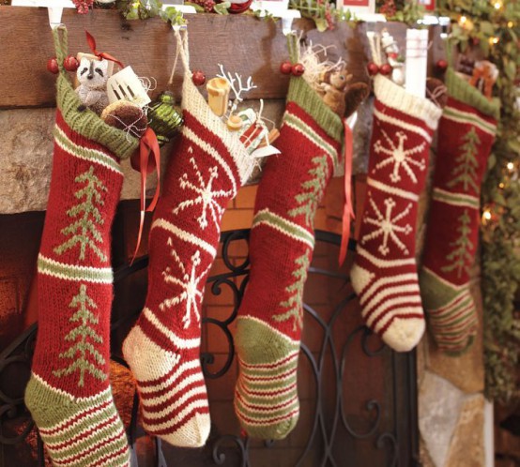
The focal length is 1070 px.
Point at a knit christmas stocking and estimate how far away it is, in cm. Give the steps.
Position in the image: (182, 274)
Opposite edges: (162, 437), (179, 37)
Apparent size = √((179 - 162)² + (437 - 37)²) = 400 px
Physical size ≈ 59.4 cm
Depth = focal length · physical size / apparent size = 1070 · 59.4 / 400 = 158.9 cm
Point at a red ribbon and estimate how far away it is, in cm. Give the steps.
Position in the image: (348, 192)
Opposite edges: (341, 263), (344, 119)
Apparent size = √((344 - 341)² + (263 - 119)²) = 144 px
Physical size ≈ 23.8 cm
Depth = focal length · physical size / apparent size = 1070 · 23.8 / 144 = 176.8 cm
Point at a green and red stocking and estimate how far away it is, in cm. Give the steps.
Position in the image: (282, 263)
Opposite edges: (257, 437), (294, 37)
Apparent size = √((294 - 257)² + (437 - 37)²) = 402 px
Physical size ≈ 64.4 cm
Depth = focal length · physical size / apparent size = 1070 · 64.4 / 402 = 171.4 cm
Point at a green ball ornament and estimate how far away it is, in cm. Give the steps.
Position in the image: (164, 117)
Opposite edges: (164, 91), (165, 143)
Apparent size = √((165 - 164)² + (143 - 91)²) = 52 px
Physical size ≈ 7.6 cm
Depth = focal length · physical size / apparent size = 1070 · 7.6 / 52 = 156.4 cm
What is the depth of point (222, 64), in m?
1.673
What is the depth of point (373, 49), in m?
1.809
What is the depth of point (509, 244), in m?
2.051
